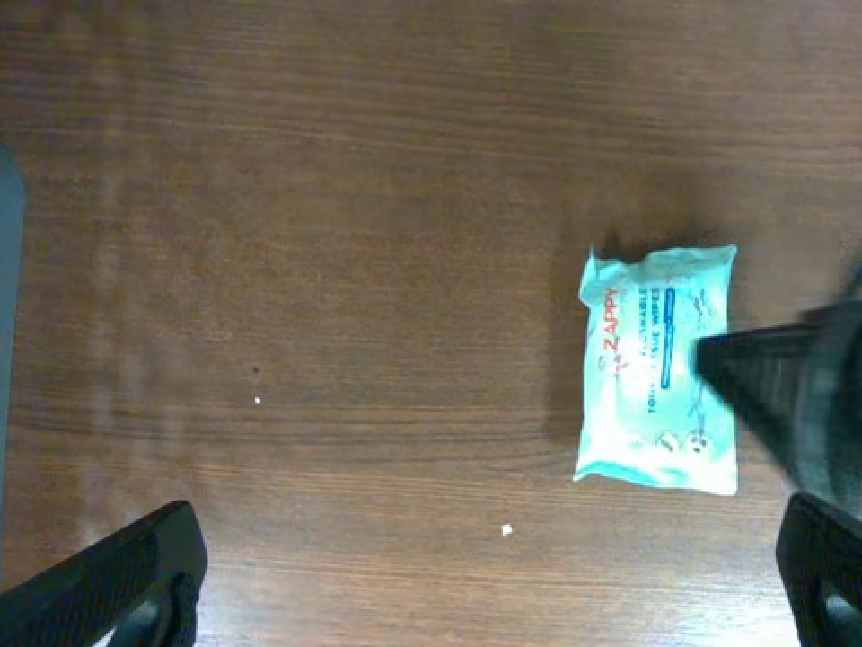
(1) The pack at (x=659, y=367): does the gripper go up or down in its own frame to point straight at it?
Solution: Down.
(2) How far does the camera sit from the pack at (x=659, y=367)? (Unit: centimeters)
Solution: Around 28.0 centimeters.
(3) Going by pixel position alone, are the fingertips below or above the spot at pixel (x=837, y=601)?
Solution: Above.
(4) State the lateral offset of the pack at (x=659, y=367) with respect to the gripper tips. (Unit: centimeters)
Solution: Right 7.9 centimeters.
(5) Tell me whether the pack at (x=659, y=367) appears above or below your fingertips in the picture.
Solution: Above.
